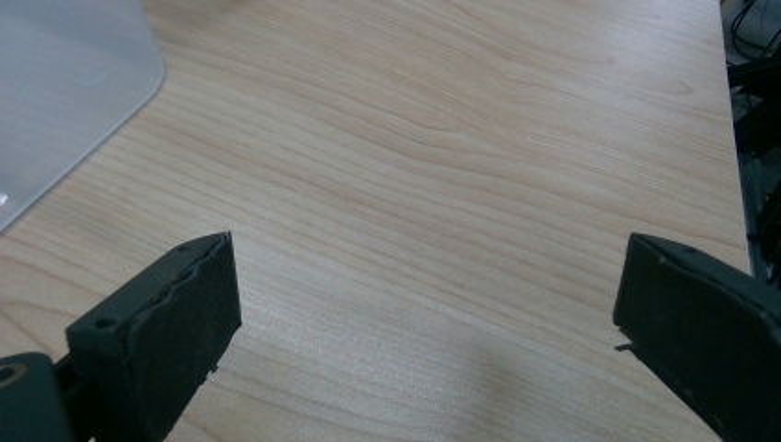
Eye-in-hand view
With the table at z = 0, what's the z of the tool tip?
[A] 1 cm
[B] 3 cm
[B]
